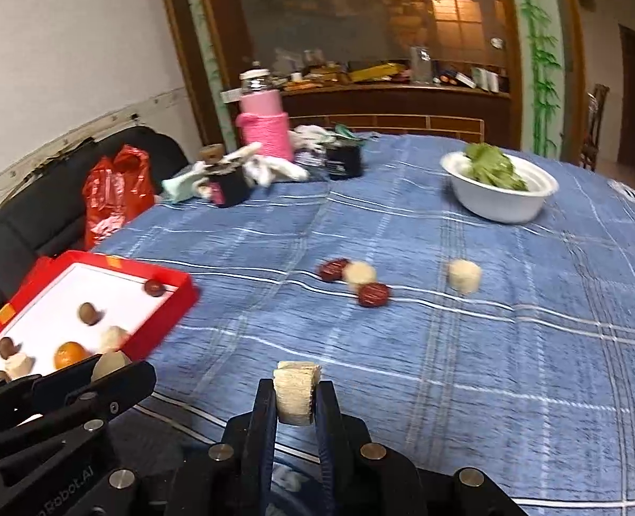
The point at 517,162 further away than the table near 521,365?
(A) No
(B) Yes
(B)
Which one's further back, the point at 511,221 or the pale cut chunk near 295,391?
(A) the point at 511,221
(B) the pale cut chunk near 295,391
(A)
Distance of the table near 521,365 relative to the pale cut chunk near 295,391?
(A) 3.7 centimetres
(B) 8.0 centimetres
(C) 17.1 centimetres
(C)
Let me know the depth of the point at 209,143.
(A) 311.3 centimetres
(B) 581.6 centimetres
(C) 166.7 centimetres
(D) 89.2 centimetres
(C)
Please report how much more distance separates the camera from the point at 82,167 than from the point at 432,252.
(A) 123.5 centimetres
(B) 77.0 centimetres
(B)
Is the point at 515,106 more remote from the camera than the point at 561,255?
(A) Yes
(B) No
(A)
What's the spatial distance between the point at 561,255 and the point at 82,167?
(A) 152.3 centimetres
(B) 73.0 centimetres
(A)
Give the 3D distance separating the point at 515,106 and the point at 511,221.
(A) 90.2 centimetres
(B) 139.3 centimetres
(A)
